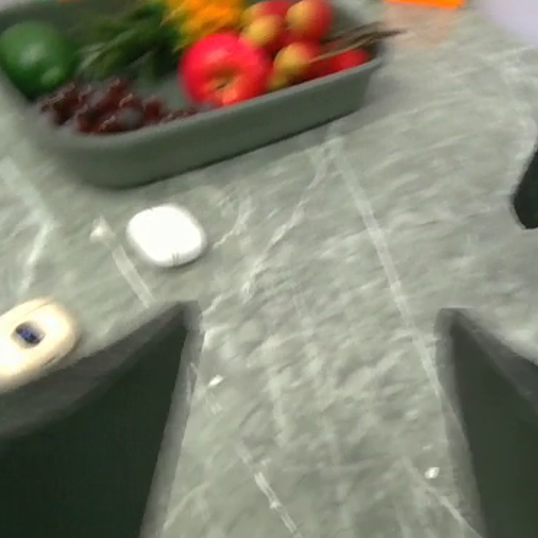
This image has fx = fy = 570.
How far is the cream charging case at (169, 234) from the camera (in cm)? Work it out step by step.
True size ≈ 4.9 cm
Opposite edges: (133, 247), (199, 225)
Size in the image = √((199 - 133)² + (247 - 225)²) = 70 px
Distance from the camera = focal length × true size / size in the image = 570 × 4.9 / 70 = 39.9 cm
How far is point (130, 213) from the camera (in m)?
0.447
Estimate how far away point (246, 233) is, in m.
0.447
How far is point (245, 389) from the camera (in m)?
0.353
